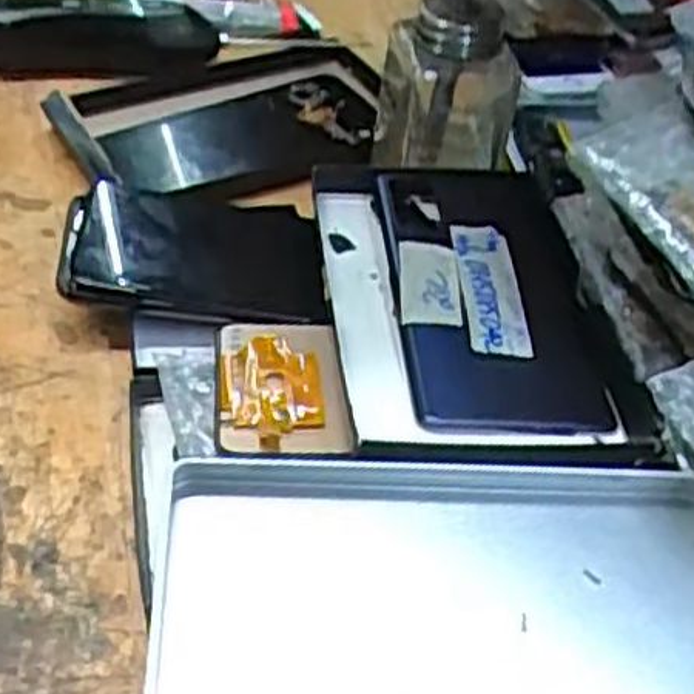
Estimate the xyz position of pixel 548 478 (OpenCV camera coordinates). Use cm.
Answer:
(6.6, 4.3, 35.3)

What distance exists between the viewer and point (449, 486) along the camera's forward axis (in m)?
0.350

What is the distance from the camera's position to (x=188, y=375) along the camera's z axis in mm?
391

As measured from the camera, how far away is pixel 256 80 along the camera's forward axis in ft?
1.806

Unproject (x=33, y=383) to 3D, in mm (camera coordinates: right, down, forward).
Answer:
(-125, 14, 414)

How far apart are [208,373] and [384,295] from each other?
8.0 cm

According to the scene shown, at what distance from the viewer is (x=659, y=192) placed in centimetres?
33.4

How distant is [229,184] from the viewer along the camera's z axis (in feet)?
1.644

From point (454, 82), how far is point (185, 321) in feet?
0.496

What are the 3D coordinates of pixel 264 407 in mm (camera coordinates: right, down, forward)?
(-29, 22, 377)

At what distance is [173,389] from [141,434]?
0.024 metres

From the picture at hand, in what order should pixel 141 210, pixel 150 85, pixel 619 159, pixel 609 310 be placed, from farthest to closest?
pixel 150 85 → pixel 141 210 → pixel 609 310 → pixel 619 159

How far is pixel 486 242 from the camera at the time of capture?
43.8cm

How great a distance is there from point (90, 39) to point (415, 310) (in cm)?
28.3

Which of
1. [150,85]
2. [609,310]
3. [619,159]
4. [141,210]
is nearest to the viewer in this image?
[619,159]

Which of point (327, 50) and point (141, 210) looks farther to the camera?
point (327, 50)

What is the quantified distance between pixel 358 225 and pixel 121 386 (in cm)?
12.3

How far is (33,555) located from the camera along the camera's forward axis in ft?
1.177

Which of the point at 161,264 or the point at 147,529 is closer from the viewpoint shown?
the point at 147,529

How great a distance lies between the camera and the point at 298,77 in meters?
0.556

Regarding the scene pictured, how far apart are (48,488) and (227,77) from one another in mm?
257

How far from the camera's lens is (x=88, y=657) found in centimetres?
33.4

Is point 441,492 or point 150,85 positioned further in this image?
point 150,85
